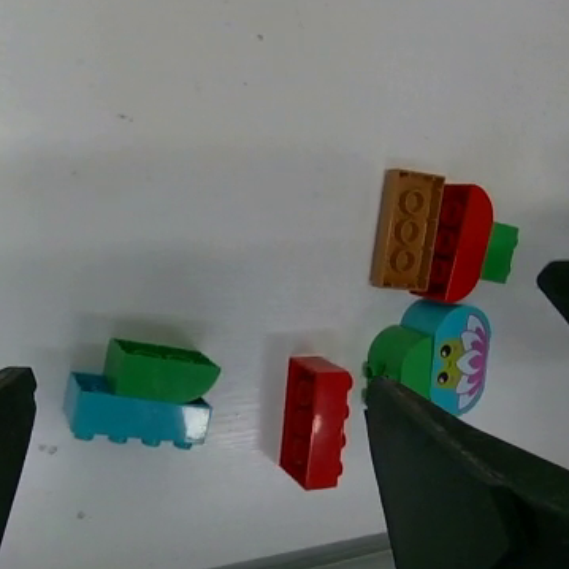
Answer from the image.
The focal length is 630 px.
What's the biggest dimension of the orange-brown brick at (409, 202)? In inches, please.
about 2.5 in
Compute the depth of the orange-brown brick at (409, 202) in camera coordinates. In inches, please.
about 13.3 in
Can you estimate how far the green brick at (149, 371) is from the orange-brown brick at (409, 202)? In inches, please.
about 6.7 in
